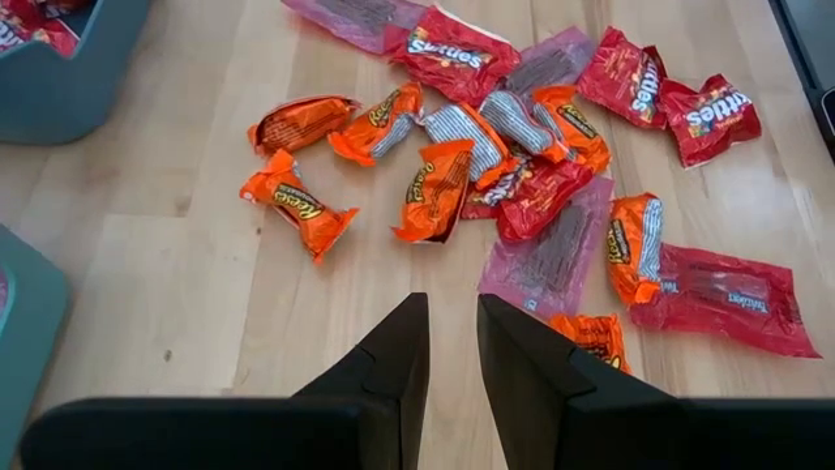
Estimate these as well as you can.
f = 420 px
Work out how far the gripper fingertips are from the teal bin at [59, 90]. 268 mm, roughly.
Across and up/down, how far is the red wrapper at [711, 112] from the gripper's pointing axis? Shift 202 mm right and 38 mm up.
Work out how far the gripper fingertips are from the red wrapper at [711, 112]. 305 mm, roughly.
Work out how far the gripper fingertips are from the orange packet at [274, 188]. 177 mm, roughly.
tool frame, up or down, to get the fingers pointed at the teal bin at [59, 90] Move the gripper up.
